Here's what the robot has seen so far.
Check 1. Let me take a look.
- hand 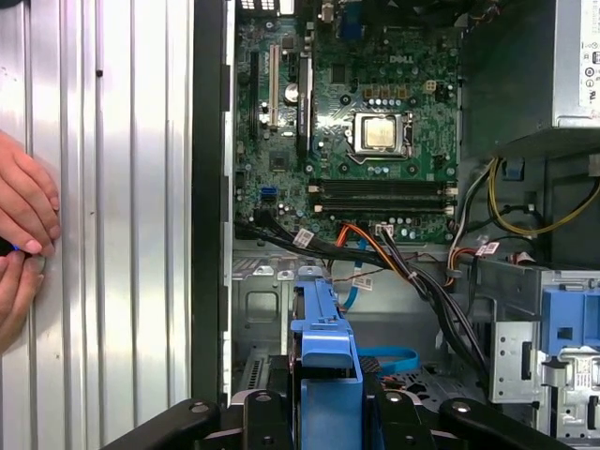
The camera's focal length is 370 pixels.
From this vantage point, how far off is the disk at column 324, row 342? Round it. 13 cm
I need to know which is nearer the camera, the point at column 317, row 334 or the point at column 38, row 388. The point at column 317, row 334
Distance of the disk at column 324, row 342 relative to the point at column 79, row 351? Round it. 41 cm
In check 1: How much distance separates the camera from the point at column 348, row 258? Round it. 36 cm
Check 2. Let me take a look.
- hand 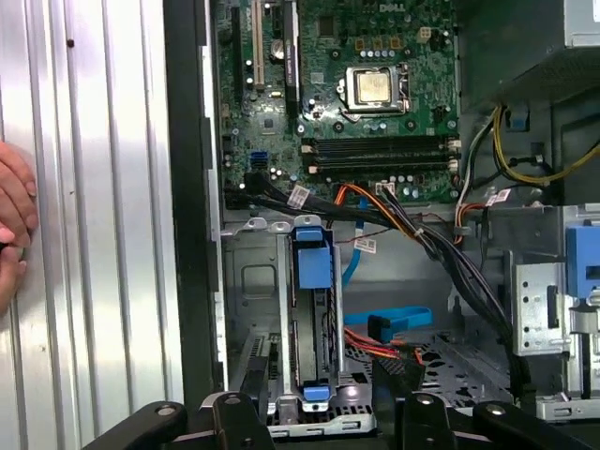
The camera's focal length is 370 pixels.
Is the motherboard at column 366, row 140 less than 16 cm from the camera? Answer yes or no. No
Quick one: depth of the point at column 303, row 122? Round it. 38 cm
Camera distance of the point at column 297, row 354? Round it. 25 cm
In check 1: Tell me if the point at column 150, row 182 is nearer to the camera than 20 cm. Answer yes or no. No
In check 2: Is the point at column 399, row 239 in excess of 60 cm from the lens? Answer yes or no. No
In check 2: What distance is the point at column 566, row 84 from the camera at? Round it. 32 cm
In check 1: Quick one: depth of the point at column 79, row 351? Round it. 43 cm
